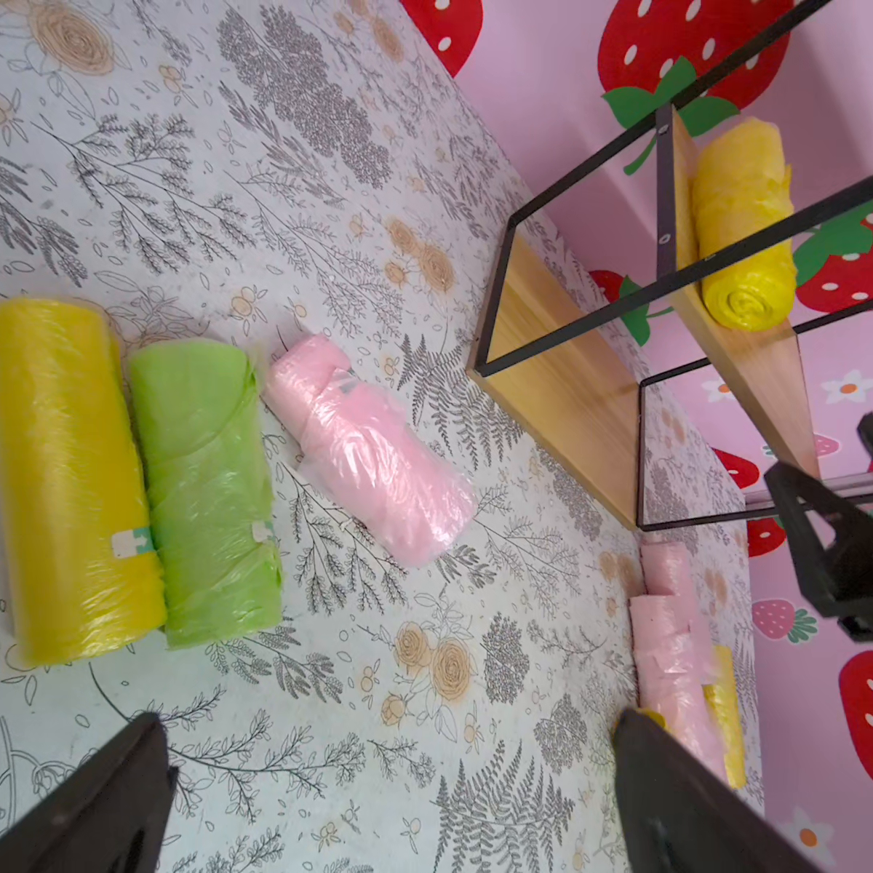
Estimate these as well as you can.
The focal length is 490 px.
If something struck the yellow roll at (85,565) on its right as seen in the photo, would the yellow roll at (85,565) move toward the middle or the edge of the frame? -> The edge
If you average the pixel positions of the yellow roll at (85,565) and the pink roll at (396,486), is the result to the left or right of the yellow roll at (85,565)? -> Right
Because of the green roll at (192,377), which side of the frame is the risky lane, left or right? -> Left
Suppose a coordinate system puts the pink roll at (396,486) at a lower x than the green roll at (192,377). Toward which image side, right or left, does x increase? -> Left
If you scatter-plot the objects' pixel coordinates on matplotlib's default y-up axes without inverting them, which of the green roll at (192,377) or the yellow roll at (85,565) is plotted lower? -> The green roll
